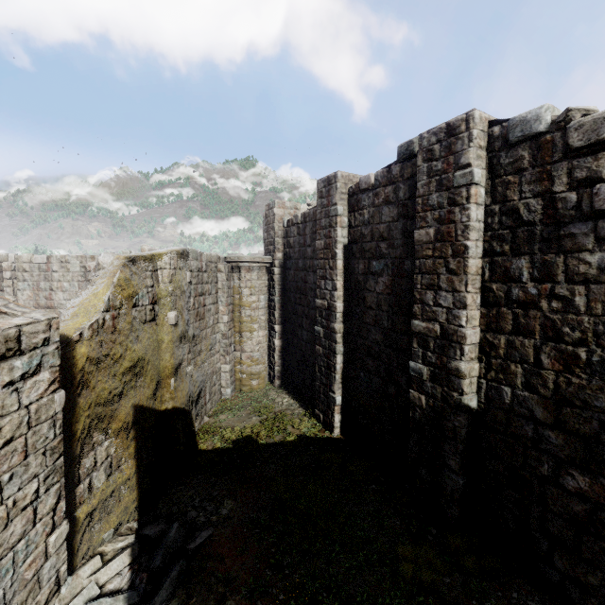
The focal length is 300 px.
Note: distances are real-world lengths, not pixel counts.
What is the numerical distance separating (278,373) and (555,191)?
1197 cm

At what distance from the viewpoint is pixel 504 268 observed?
5504mm

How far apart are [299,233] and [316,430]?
7494mm

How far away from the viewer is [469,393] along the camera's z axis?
19.5 ft

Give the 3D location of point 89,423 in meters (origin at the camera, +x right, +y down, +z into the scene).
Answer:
(-3.84, 2.19, 5.45)

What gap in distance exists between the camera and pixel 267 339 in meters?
14.6

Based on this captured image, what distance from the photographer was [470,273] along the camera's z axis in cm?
570

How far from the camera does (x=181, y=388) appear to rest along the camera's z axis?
8562 mm

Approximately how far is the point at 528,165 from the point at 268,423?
33.3ft

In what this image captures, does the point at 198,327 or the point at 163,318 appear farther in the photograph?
the point at 198,327

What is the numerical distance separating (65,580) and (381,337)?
25.5ft

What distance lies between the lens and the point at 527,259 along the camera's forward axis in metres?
5.17

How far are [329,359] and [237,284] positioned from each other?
5916 millimetres

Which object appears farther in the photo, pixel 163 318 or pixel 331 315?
pixel 331 315

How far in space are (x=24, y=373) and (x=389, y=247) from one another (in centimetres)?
753

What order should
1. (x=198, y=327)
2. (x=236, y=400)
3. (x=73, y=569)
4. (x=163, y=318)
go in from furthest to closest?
(x=236, y=400) → (x=198, y=327) → (x=163, y=318) → (x=73, y=569)

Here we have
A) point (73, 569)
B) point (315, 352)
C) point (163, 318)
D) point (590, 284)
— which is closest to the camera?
point (590, 284)

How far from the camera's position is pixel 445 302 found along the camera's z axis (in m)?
6.13

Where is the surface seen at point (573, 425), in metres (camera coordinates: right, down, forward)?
(4.22, 1.92, 4.72)

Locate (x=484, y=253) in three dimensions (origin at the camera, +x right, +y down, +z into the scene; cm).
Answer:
(349, -93, 580)

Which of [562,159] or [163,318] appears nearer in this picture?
[562,159]

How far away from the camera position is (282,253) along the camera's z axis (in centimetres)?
1388

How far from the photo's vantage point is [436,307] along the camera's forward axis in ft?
20.8
